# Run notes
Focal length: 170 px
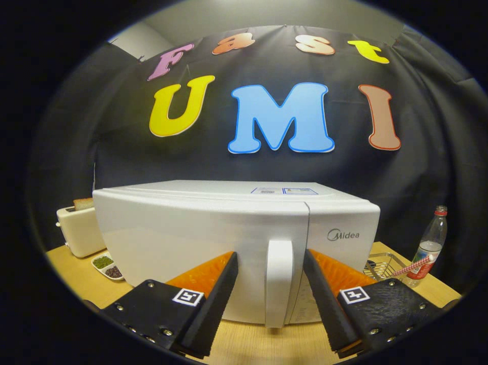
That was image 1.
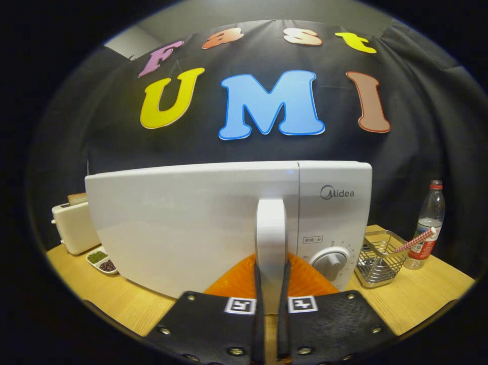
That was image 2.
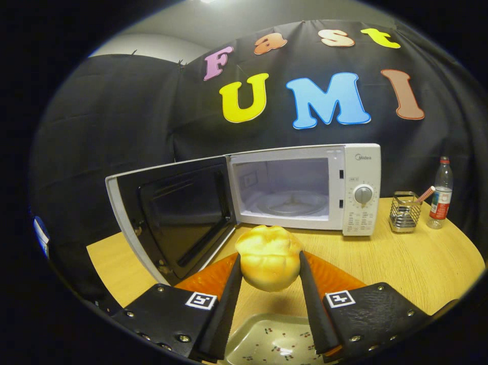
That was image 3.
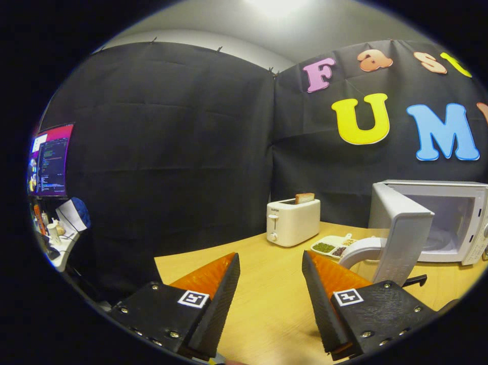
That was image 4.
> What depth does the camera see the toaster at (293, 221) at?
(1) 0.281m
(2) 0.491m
(2) 0.491m
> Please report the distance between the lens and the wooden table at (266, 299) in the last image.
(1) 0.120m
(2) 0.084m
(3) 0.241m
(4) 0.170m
(3) 0.241m
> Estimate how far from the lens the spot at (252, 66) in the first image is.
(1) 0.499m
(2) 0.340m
(1) 0.499m
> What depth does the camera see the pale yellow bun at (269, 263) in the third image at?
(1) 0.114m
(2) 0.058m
(1) 0.114m
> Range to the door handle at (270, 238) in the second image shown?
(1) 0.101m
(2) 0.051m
(1) 0.101m
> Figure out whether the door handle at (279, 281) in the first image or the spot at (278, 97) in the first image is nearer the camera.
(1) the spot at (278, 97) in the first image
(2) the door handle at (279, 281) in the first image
(2) the door handle at (279, 281) in the first image
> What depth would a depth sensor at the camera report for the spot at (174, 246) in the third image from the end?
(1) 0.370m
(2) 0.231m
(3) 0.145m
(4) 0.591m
(3) 0.145m
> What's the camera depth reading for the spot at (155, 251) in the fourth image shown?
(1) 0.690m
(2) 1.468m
(1) 0.690m
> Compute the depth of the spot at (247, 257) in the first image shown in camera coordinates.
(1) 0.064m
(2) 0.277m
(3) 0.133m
(3) 0.133m
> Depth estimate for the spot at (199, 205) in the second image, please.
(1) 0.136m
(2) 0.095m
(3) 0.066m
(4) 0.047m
(1) 0.136m
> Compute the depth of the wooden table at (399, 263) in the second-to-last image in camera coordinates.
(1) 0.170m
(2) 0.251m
(1) 0.170m
